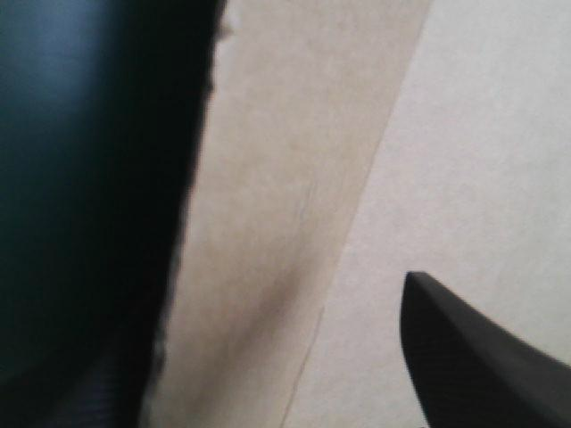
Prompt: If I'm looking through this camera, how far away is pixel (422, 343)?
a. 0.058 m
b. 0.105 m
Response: b

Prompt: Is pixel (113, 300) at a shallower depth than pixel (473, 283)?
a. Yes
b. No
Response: a

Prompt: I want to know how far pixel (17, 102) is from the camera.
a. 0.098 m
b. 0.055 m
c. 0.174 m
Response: a

